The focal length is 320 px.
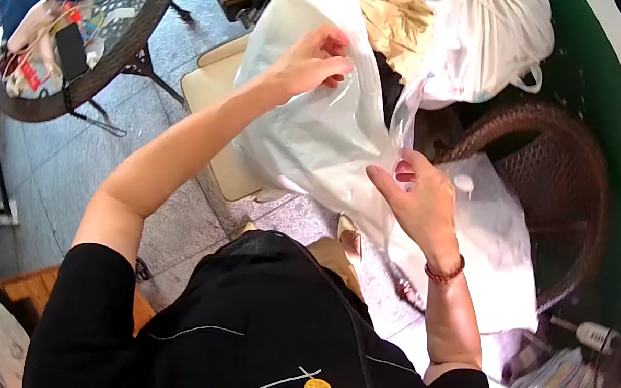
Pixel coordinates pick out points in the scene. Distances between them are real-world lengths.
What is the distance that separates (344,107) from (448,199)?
17.3 centimetres

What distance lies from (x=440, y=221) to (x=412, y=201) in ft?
0.122

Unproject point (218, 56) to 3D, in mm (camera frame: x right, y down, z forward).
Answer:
(-289, -422, 906)

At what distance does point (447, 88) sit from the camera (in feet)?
2.122

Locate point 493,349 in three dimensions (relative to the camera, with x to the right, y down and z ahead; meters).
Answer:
(0.937, 0.841, 1.343)

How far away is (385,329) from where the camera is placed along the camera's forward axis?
1456 millimetres

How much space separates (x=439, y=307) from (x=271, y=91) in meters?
0.309

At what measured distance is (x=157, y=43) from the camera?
4.308 feet

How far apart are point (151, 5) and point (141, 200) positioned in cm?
62.7

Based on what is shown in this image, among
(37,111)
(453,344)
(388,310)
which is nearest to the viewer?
(453,344)

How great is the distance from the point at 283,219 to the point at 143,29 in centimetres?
93.2

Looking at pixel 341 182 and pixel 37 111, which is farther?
pixel 37 111

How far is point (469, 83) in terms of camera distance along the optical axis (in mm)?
636

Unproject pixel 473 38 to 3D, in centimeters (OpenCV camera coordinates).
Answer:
(34.9, -32.5, 56.6)

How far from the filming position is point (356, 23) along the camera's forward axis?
34.9 centimetres

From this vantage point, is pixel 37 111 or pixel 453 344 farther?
pixel 37 111

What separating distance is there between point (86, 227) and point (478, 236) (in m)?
0.637

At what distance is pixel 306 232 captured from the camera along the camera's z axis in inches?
53.02

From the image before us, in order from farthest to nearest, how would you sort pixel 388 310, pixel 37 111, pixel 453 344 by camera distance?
pixel 388 310 → pixel 37 111 → pixel 453 344

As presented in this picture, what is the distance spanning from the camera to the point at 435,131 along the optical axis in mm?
1511

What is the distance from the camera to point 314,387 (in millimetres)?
218

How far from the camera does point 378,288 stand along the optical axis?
54.64 inches
